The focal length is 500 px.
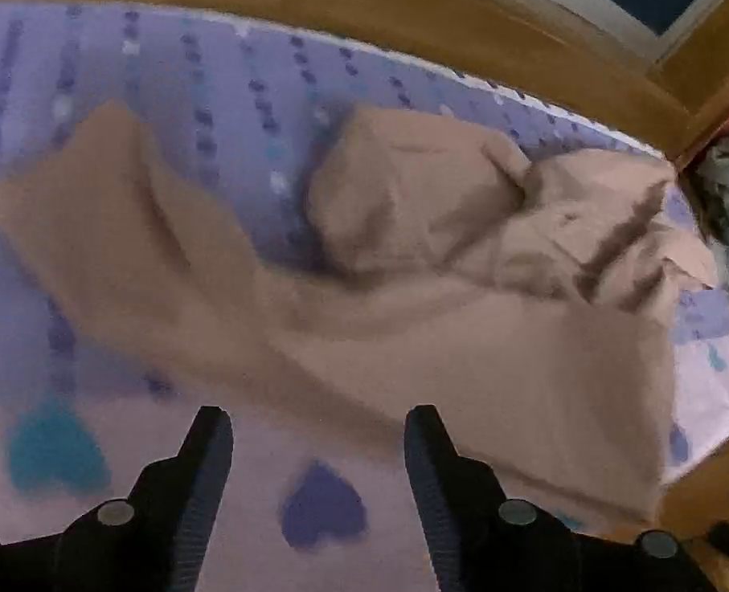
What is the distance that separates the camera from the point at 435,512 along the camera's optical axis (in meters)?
0.090

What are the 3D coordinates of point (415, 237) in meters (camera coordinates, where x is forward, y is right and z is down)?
(0.301, 0.031, -0.036)

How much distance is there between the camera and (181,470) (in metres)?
0.087

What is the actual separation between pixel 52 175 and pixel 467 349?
23.9 centimetres

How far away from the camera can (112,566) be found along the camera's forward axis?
0.060 metres

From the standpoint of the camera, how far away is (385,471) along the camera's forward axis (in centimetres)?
23.0

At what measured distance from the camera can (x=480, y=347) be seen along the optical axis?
0.266 meters

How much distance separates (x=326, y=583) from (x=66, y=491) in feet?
0.387

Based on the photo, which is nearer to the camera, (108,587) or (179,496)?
(108,587)

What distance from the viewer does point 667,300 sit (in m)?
0.355

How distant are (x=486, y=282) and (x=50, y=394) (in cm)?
24.4

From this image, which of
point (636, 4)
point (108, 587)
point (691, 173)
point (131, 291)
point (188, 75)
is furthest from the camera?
point (691, 173)

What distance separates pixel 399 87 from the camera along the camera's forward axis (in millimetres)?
383

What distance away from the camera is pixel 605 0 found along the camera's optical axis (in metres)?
0.519

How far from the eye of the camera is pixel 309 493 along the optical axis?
209mm

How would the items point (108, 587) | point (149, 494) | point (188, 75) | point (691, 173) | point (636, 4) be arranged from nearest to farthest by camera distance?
point (108, 587)
point (149, 494)
point (188, 75)
point (636, 4)
point (691, 173)

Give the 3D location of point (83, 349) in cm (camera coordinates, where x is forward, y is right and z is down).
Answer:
(19.1, -12.2, 2.4)

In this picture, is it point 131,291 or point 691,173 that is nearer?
point 131,291

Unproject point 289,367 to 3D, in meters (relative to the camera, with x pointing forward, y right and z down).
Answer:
(0.226, -0.034, 0.033)

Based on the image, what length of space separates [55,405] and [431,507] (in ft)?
0.536

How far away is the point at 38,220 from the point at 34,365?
7.4 cm

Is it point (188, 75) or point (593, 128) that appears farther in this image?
point (593, 128)

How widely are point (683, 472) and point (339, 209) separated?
0.366 meters
